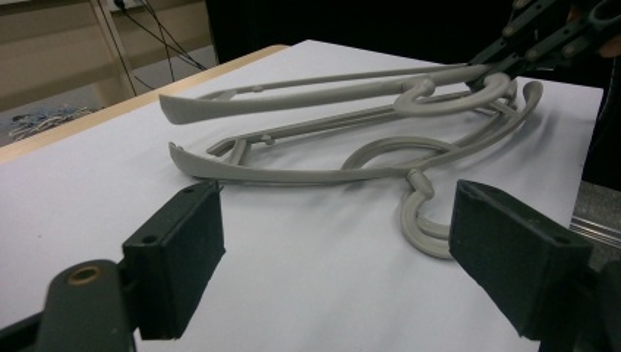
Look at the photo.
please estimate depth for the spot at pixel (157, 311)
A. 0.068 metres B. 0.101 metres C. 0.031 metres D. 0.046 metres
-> A.
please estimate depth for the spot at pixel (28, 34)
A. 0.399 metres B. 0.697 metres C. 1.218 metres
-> C.
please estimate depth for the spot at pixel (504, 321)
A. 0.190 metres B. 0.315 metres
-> A.
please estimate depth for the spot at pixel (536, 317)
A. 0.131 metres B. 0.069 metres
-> B.
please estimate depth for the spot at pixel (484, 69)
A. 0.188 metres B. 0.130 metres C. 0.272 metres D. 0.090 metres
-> C.
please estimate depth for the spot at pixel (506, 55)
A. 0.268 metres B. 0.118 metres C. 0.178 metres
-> A.
